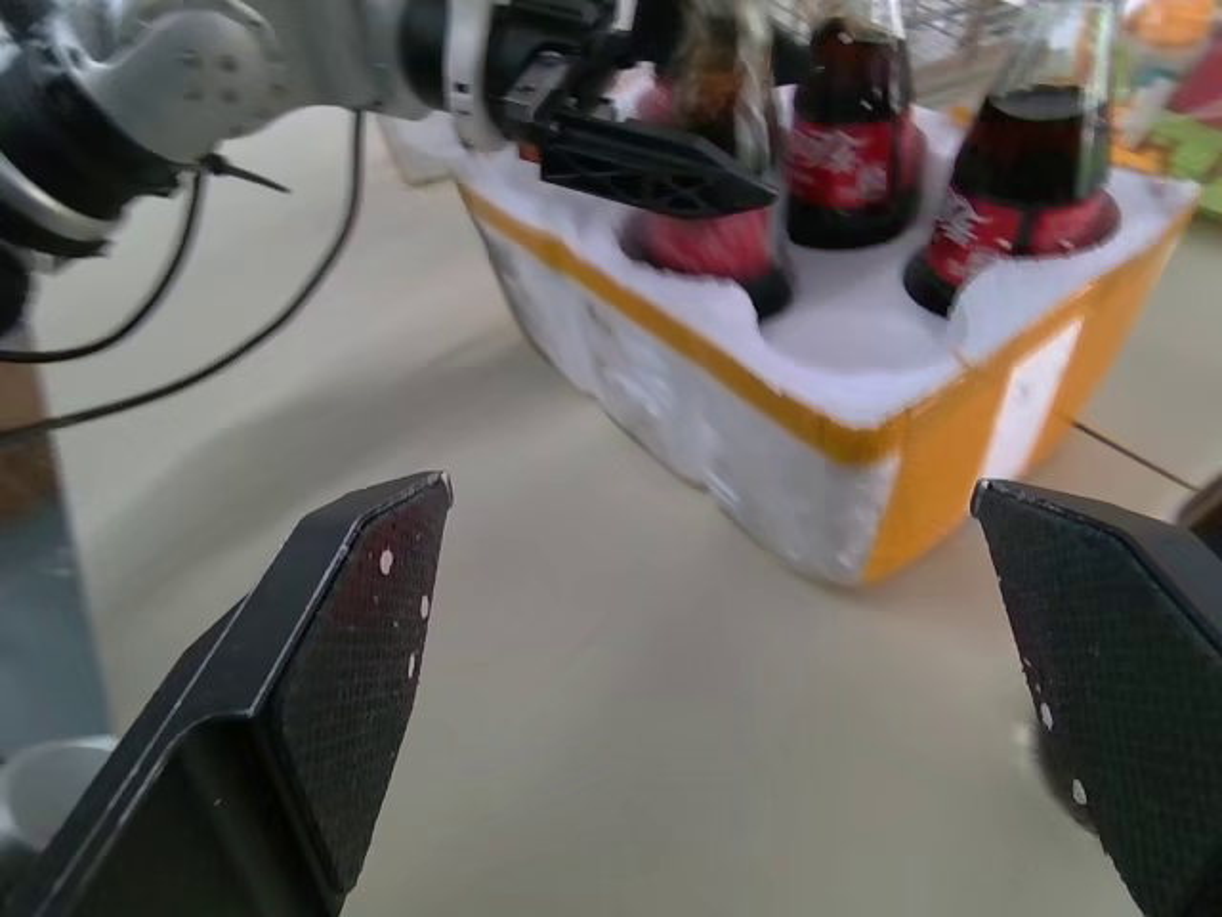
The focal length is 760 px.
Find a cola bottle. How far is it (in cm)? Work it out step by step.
Position in the image: (1028, 180)
Endpoints: (968, 131), (1106, 194)
Size in pixels = √((1106 - 968)² + (194 - 131)²) = 152 px
Physical size ≈ 4.8 cm
Depth = focal length · physical size / size in pixels = 760 · 4.8 / 152 = 24.0 cm
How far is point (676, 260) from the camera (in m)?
0.270
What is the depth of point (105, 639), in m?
0.343
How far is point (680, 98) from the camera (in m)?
0.247
